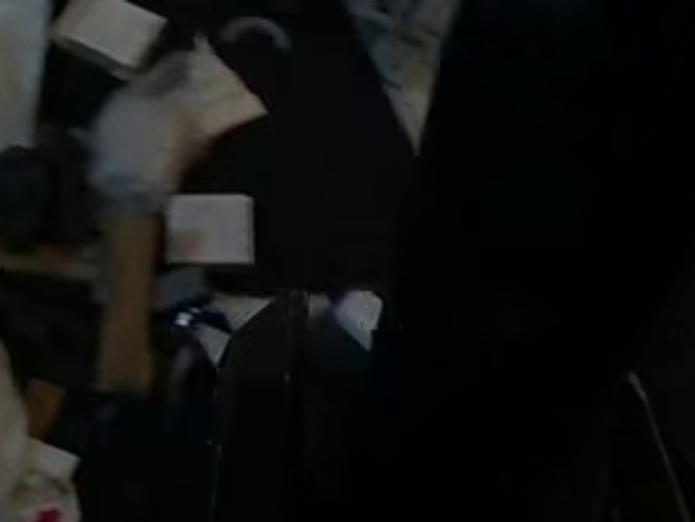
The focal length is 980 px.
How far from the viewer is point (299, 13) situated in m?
0.85

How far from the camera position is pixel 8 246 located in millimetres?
716

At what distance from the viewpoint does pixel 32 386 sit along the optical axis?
2.264 feet

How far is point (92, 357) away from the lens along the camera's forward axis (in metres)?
0.70

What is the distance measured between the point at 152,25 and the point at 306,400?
2.559ft

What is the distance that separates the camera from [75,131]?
775mm

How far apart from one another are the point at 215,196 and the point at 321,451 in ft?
2.26

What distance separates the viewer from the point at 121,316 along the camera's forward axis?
2.284ft

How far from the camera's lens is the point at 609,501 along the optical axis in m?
0.07

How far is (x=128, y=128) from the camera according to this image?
0.74 meters

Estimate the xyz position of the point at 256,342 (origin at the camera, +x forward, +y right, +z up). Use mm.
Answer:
(92, -9, -8)

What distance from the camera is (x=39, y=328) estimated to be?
701 millimetres

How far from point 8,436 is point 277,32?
15.70 inches

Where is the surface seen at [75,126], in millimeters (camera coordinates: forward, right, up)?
(785, -220, 109)

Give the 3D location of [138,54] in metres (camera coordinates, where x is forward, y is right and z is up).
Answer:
(0.805, -0.174, 0.172)

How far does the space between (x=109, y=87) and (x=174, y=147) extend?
10.5cm
